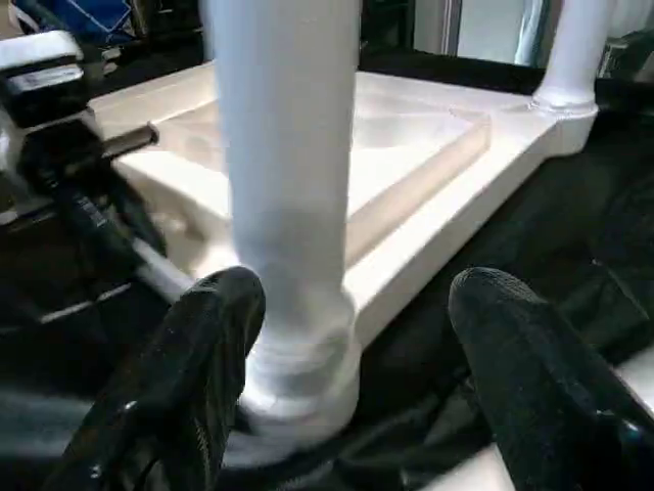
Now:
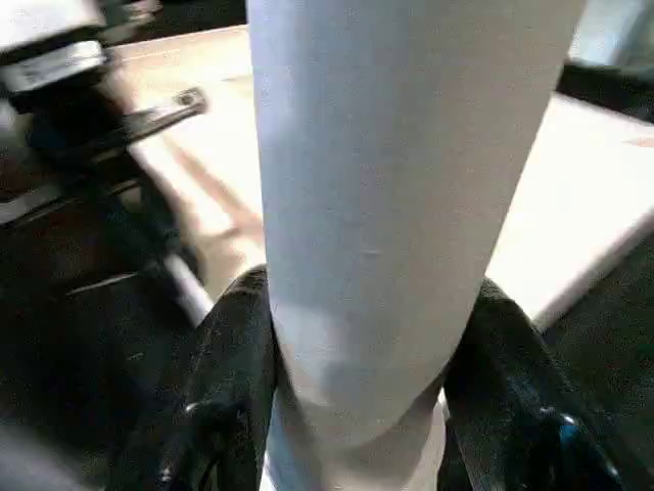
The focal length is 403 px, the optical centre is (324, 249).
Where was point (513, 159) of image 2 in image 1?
[316, 115]
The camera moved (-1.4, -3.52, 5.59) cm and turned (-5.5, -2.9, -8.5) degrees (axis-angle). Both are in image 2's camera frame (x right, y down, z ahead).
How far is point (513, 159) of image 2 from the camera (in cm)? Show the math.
Same point in image 1: (316, 115)
Lens distortion: small
Without the rotation = (316, 115) rotated by (5.5, 2.9, 8.5) degrees = (360, 72)
Disparity in x = 360 - 513 = -153 px
Pixels from centre = 360 - 324 = 36 px
Depth = (focal length * move right - pixels from centre * move ahead) / disparity = (403 * (-1.4) - 36 * 5.59) / (-153) = (-564.2 - 201.24) / (-153) = -765.44 / (-153) = 5.0 cm
